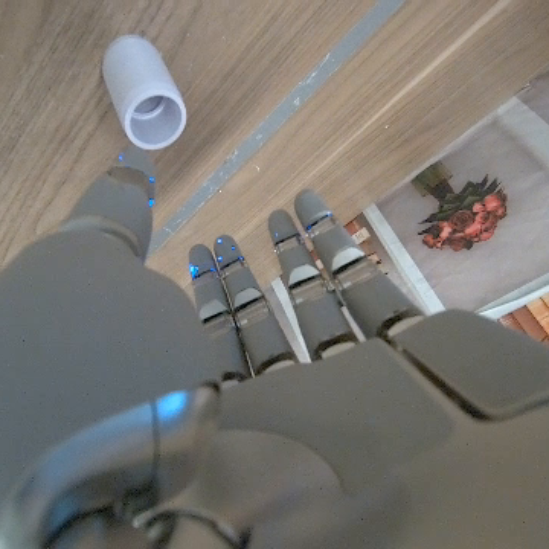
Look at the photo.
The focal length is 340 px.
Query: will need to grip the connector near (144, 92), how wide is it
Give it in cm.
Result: Probably around 3.1 centimetres.
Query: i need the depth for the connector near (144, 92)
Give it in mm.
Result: It's about 159 millimetres away.
